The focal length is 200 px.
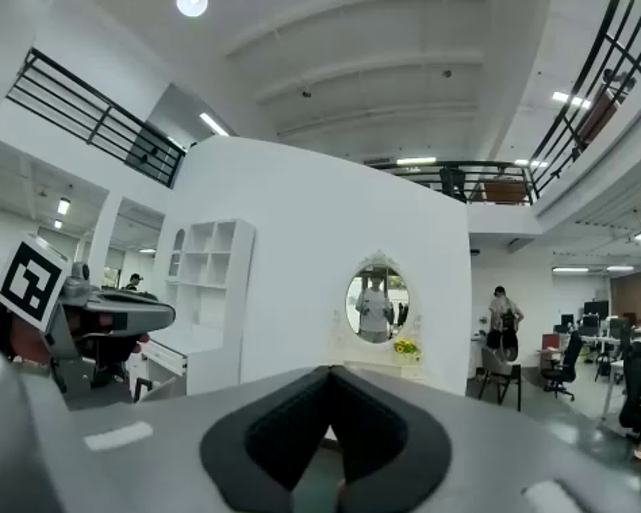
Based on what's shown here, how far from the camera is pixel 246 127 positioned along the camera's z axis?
4761 mm

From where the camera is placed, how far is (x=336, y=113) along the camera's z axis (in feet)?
15.832

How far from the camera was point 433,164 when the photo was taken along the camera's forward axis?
3.252 metres

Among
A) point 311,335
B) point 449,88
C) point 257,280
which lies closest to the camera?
point 311,335

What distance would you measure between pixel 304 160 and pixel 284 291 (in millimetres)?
1353

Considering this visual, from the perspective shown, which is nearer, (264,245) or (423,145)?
(264,245)

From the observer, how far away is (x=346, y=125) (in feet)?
16.855

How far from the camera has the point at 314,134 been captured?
18.508ft

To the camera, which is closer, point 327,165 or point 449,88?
point 327,165

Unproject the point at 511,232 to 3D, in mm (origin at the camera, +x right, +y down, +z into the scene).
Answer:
(2814, -389, 2304)

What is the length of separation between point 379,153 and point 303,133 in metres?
2.404

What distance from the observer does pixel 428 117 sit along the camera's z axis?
428.6 cm

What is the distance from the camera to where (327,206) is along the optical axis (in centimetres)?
177.1

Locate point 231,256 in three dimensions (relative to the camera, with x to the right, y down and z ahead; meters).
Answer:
(-0.775, -0.003, 1.716)

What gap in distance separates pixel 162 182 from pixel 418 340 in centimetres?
439.8

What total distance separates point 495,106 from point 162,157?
681.8 centimetres

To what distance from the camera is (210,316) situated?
1879 mm

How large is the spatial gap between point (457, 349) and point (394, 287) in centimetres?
63.2

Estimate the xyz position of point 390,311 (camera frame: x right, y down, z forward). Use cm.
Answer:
(49.4, 39.5, 136.7)

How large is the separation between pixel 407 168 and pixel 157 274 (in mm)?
4765

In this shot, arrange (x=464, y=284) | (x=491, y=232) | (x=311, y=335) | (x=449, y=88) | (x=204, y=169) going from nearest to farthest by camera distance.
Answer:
(x=464, y=284) < (x=311, y=335) < (x=491, y=232) < (x=204, y=169) < (x=449, y=88)

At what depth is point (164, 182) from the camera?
10.317 ft

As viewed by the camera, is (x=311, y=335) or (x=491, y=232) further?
(x=491, y=232)
